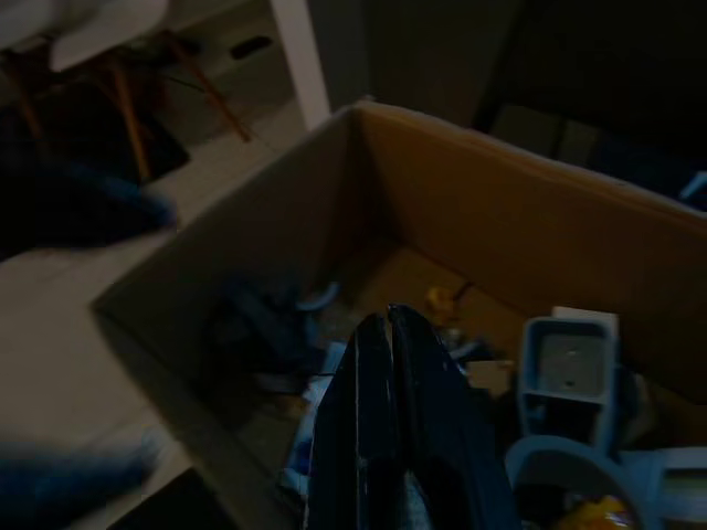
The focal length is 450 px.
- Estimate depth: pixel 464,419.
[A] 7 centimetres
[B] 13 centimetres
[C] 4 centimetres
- [A]
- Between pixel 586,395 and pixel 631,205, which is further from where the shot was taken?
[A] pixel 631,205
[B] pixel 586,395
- [A]
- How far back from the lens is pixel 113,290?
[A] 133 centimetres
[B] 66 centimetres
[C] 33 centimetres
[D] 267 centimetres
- [C]
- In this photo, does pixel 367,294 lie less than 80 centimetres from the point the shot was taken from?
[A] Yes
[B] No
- [A]
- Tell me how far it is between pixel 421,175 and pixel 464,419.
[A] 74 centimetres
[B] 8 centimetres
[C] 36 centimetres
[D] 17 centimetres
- [C]
